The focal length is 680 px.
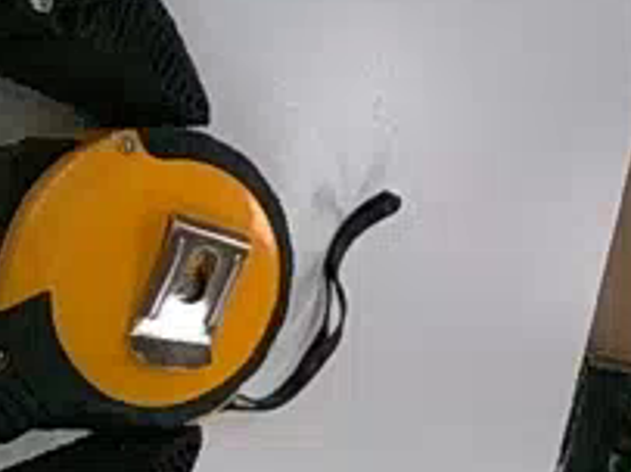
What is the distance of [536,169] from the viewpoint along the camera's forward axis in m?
0.329

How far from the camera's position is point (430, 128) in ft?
0.901

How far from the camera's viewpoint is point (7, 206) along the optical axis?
153mm

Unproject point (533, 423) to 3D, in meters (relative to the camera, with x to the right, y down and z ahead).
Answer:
(0.122, 0.106, 0.360)

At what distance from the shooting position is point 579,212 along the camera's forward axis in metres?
0.363

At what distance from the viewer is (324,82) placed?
238 millimetres

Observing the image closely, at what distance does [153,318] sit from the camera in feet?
0.532

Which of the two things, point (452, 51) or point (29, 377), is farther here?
point (452, 51)

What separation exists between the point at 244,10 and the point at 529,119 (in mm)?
164

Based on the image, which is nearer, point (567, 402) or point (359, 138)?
point (359, 138)

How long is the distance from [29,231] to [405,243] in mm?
157

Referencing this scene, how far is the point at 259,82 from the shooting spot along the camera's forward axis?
221mm

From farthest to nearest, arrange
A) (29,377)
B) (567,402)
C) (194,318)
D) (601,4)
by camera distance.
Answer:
1. (567,402)
2. (601,4)
3. (194,318)
4. (29,377)

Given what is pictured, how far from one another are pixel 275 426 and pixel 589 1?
269 mm

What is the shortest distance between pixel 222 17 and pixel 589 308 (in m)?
0.279

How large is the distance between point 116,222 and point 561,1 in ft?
0.861

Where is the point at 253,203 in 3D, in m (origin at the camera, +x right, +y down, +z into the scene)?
(-0.015, -0.008, 0.179)

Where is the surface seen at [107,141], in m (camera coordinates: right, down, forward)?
(-0.044, -0.020, 0.156)

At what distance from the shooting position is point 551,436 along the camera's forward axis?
0.375 m

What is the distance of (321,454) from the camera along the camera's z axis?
0.258m

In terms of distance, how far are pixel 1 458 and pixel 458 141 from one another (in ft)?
0.656

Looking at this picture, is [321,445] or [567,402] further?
[567,402]

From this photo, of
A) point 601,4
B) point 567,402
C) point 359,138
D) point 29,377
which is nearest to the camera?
point 29,377
